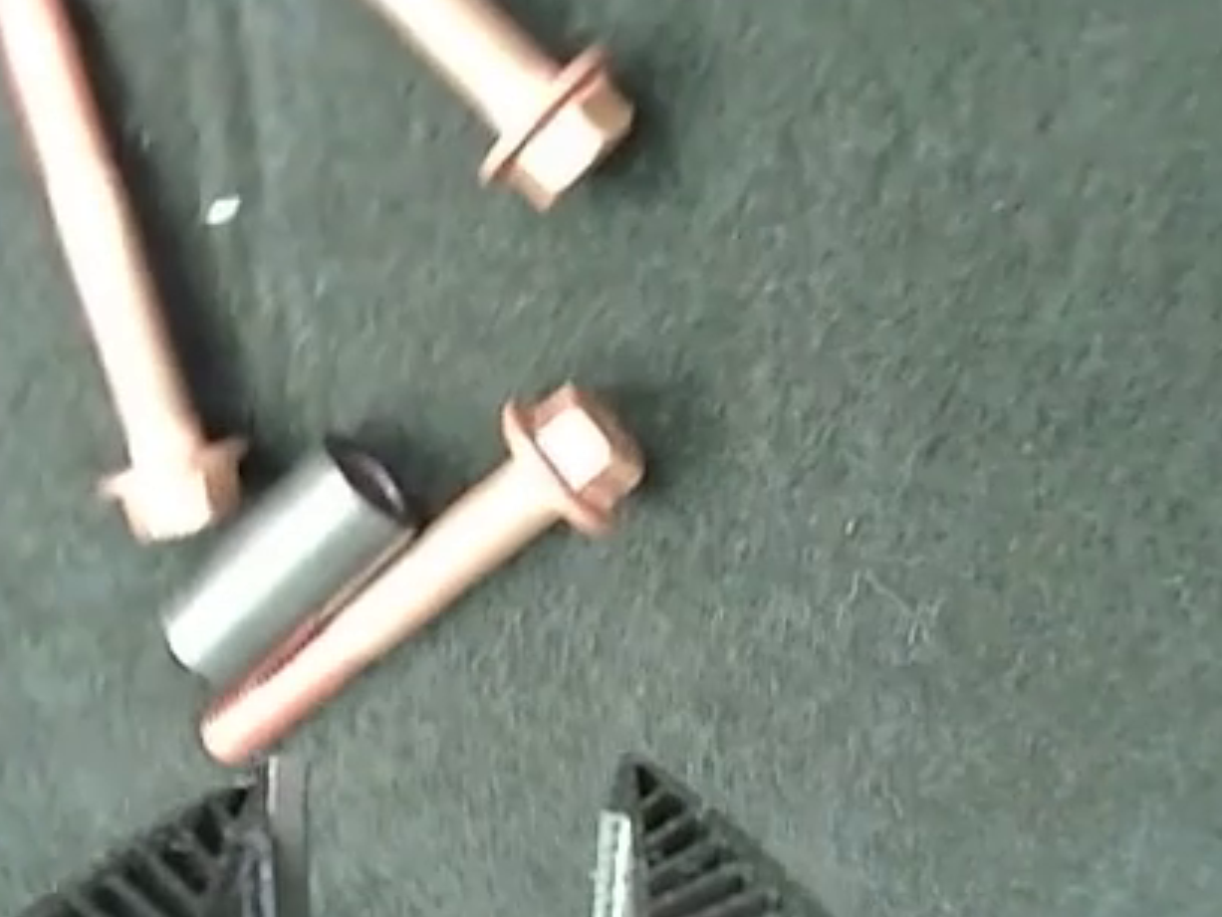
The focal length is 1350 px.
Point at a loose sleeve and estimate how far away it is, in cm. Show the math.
Position in the image: (282, 563)
Edges: (176, 660), (389, 473)
Size in the image = √((389 - 176)² + (660 - 473)²) = 283 px
Actual size ≈ 3.7 cm
Depth = focal length × actual size / size in the image = 1350 × 3.7 / 283 = 17.7 cm
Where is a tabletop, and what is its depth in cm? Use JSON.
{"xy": [1035, 440], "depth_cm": 16.8}
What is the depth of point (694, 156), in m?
0.159
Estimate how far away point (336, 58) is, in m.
0.158
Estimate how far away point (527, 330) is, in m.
0.169
